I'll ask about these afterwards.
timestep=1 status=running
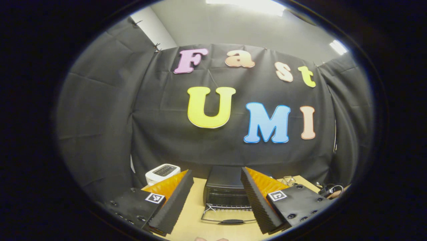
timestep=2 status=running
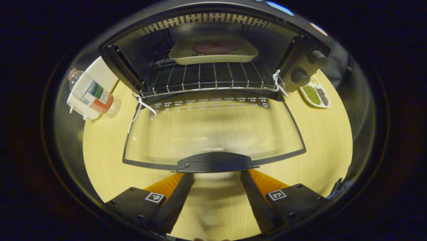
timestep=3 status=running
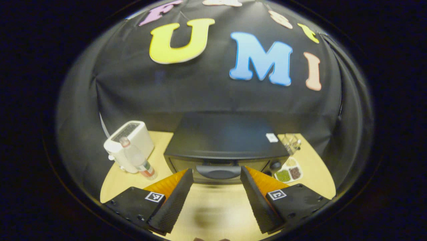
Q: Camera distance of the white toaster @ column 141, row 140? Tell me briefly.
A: Estimated at 38.3 centimeters.
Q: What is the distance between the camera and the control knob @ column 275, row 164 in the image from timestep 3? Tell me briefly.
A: Roughly 23.1 centimeters from the viewpoint.
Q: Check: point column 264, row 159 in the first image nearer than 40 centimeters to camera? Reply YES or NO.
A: NO
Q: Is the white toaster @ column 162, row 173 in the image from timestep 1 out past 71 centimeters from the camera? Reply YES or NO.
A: NO
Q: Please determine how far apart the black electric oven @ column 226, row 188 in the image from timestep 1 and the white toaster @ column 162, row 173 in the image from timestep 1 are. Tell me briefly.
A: My estimate is 35.3 centimeters.
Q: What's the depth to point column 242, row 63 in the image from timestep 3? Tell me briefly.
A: Looks like 45.8 centimeters.
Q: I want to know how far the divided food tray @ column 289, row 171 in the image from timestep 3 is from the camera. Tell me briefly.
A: Maybe 33.4 centimeters.
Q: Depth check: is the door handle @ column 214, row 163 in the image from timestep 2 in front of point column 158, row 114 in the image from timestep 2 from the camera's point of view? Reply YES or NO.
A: YES
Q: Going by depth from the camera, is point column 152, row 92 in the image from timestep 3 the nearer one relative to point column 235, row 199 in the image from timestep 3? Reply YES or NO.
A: NO
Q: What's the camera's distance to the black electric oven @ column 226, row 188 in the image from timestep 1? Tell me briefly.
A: Approximately 36.1 centimeters.
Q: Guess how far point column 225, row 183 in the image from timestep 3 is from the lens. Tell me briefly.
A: About 32.0 centimeters from the camera.
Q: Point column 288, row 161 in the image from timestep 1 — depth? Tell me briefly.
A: 64.8 centimeters from the camera.
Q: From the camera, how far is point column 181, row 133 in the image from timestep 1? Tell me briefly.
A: Roughly 74.3 centimeters.
